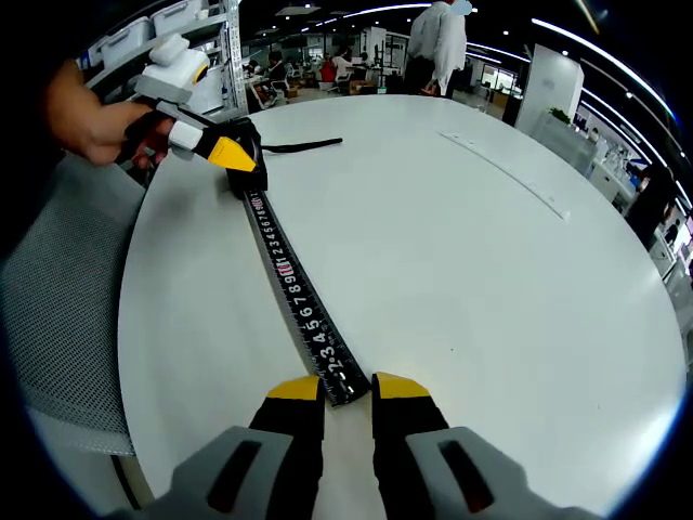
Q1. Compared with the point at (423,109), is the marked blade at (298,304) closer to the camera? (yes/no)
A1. Yes

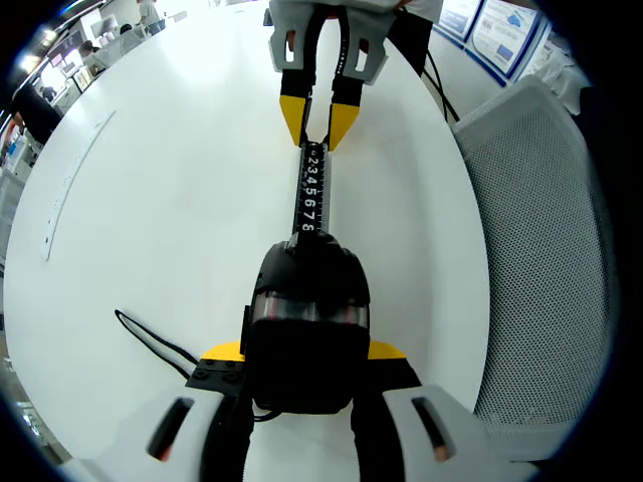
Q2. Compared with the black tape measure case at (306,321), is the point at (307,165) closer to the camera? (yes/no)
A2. No

